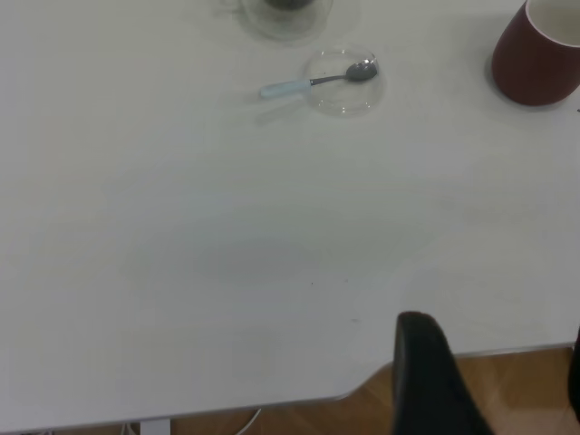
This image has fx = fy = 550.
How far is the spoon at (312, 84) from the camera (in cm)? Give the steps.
True size ~ 12.6 cm
Opposite edges: (262, 97), (376, 68)
Apparent size = sqrt((376 - 262)**2 + (97 - 68)**2) = 118 px
Depth = focal length * true size / apparent size = 550 * 12.6 / 118 = 58.7 cm
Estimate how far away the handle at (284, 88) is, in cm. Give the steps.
True size ~ 5.3 cm
Opposite edges: (260, 93), (310, 83)
Apparent size = sqrt((310 - 260)**2 + (93 - 83)**2) = 51 px
Depth = focal length * true size / apparent size = 550 * 5.3 / 51 = 57.2 cm
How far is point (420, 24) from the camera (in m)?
0.623
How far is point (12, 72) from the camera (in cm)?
56.5
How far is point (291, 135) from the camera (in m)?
0.553
